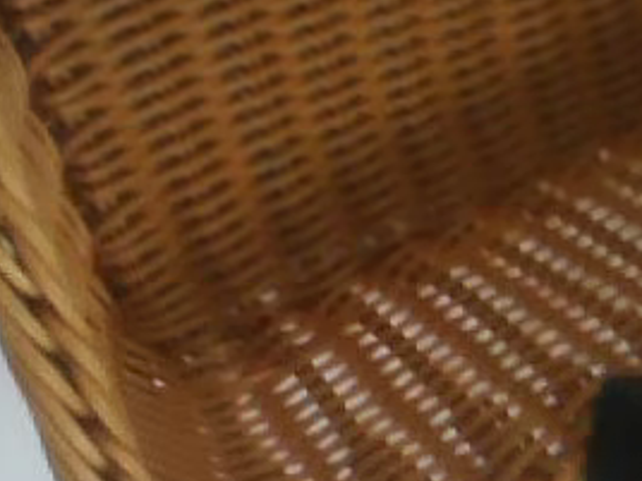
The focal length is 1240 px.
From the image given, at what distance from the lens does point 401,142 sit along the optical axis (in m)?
0.325

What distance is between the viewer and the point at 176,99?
0.941ft

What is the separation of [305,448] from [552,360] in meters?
0.062

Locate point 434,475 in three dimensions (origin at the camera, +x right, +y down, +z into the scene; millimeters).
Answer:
(25, 51, 275)

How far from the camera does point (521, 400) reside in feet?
0.941

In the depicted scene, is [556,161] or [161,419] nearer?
[161,419]

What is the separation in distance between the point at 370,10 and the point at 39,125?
3.60 inches

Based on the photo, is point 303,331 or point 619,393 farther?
point 303,331

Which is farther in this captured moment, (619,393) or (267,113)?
(267,113)

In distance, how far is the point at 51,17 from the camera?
26.6 cm

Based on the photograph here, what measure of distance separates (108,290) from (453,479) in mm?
90

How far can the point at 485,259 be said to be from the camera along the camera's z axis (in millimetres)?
331

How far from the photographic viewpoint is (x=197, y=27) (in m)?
0.286

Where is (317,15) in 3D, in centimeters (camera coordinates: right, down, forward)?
(-0.1, -5.5, 30.1)

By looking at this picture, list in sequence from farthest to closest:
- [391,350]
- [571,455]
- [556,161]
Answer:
[556,161], [391,350], [571,455]

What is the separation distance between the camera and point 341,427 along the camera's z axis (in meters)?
0.291

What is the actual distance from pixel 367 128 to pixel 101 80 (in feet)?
0.245

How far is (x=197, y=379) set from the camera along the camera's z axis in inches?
12.00

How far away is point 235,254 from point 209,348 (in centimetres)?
2.5

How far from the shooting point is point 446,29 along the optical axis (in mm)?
323

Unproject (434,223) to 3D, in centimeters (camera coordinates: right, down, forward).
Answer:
(3.0, -0.5, 33.7)

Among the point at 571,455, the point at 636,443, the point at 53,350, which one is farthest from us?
the point at 571,455

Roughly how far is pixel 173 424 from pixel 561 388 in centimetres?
8.9
